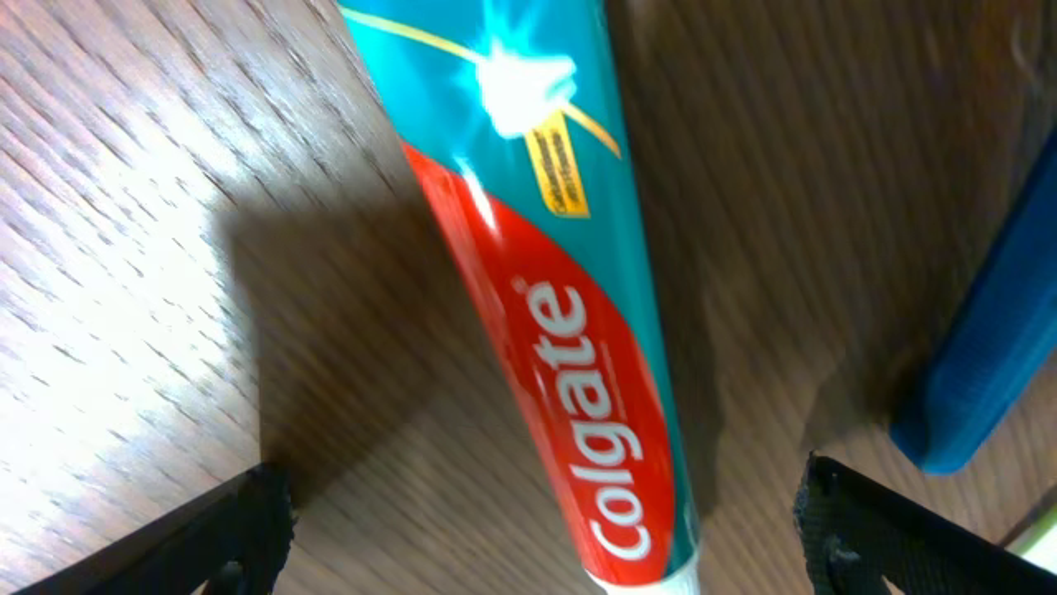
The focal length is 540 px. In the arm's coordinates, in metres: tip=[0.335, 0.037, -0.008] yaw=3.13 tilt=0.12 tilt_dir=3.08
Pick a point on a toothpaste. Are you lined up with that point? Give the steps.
Toothpaste: at (492, 76)
Spot straight below the gripper: (524, 466)
Offset right in the image ≈ -0.005 m
Offset up in the image ≈ 0.068 m
Image right, in the arm's axes = (cos(yaw), sin(yaw)) = (cos(3.13), sin(3.13)) = (-1.000, 0.012)
Image up, in the arm's axes = (-sin(yaw), cos(yaw)) = (-0.012, -1.000)
Move = offset right * image right + offset up * image up = -0.005 * (-1.000, 0.012) + 0.068 * (-0.012, -1.000) = (0.004, -0.068) m
Target = tip + move = (0.335, 0.037) + (0.004, -0.068) = (0.339, -0.031) m
Distance to move = sqrt(0.004^2 + (-0.068)^2) = 0.068 m
Lined up (within 0.02 m)? 0.068 >= 0.02, so no
